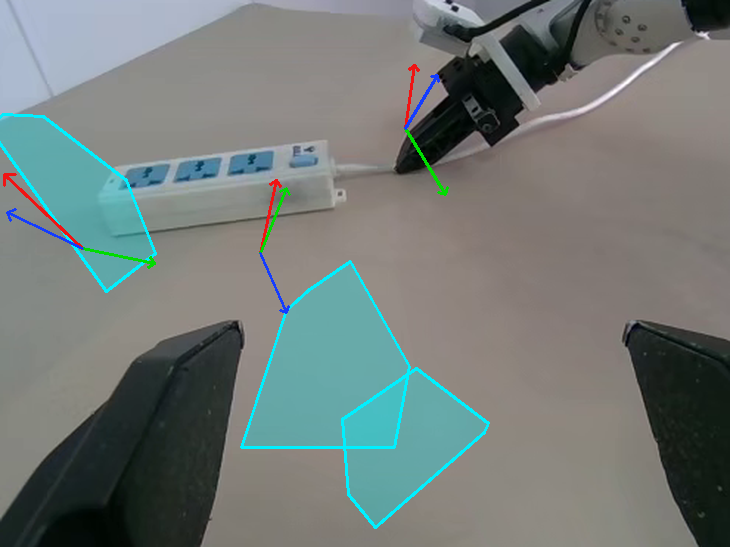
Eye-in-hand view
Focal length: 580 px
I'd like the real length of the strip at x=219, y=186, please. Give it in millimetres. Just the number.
172
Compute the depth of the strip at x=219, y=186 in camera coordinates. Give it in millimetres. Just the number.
429
